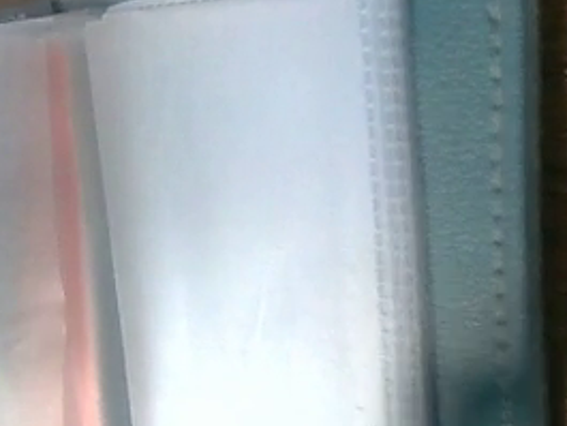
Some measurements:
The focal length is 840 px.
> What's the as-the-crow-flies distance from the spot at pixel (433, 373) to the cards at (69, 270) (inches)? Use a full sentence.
Measured point to point, the spot at pixel (433, 373) and the cards at (69, 270) are 3.0 inches apart.
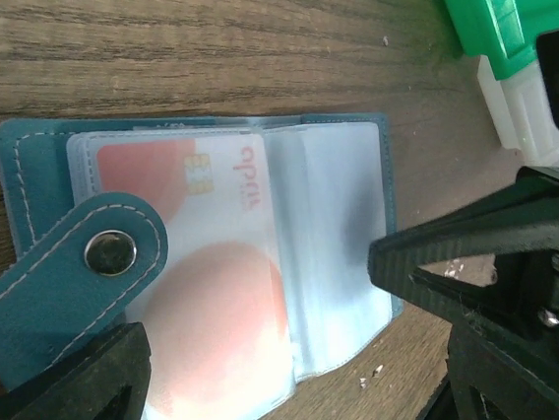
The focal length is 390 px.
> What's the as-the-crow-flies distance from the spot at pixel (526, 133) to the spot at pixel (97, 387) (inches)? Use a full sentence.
Measured point to point, the spot at pixel (526, 133) and the spot at pixel (97, 387) are 14.2 inches apart.
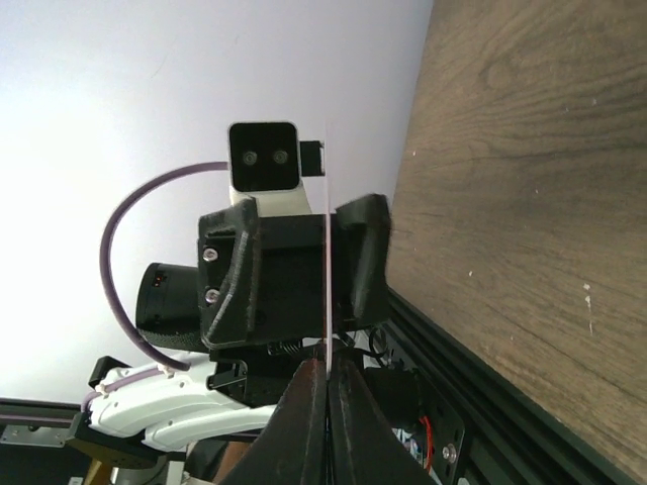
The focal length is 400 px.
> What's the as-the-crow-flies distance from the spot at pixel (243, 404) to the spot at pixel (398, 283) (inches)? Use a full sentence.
Measured point to point, the spot at pixel (243, 404) and the spot at pixel (398, 283) are 11.9 inches apart.
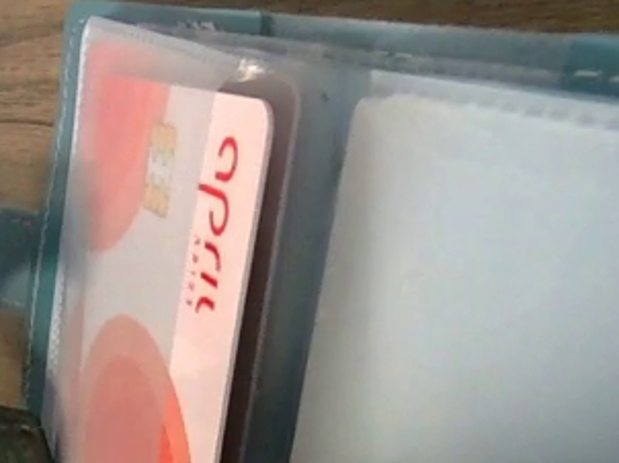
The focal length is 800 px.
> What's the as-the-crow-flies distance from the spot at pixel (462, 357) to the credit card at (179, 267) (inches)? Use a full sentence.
Measured point to point, the spot at pixel (462, 357) and the credit card at (179, 267) are 1.4 inches apart.
